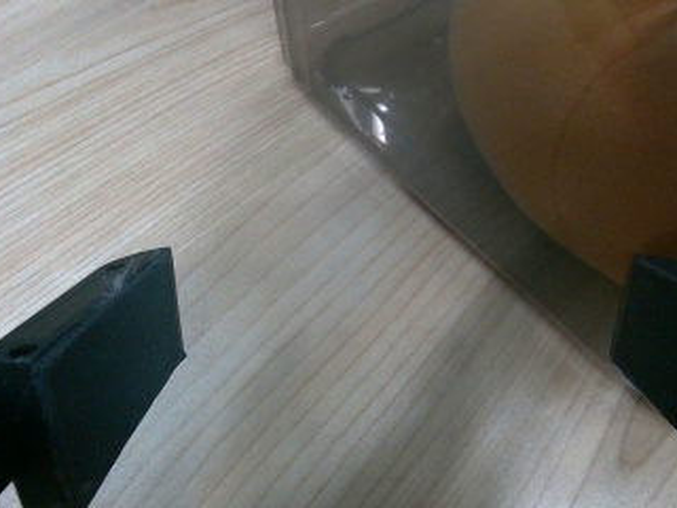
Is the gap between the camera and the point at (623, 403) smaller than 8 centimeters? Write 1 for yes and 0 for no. 0
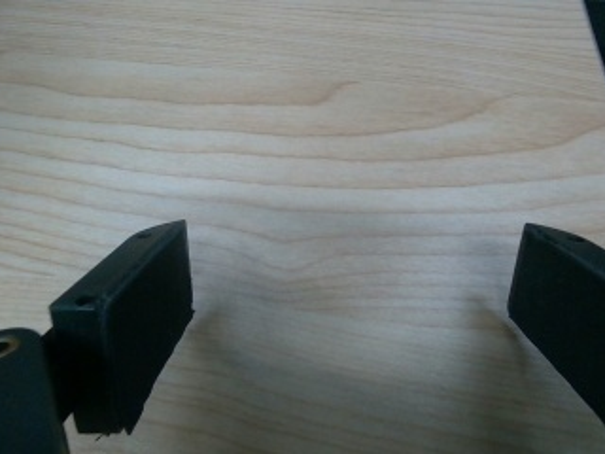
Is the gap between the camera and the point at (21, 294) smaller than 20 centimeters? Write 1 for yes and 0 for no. 1
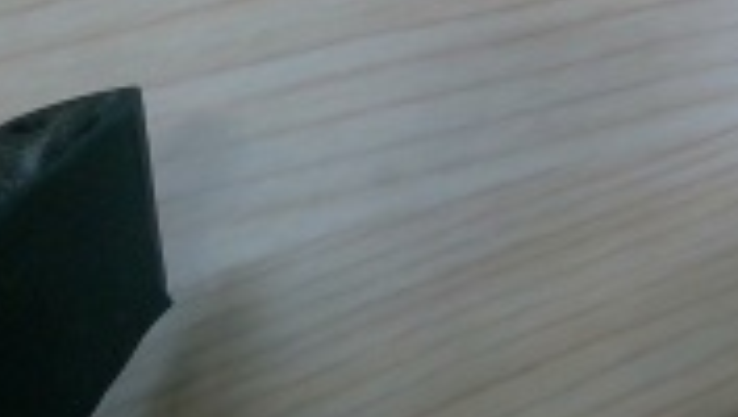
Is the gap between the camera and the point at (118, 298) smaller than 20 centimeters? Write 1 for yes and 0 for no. 1
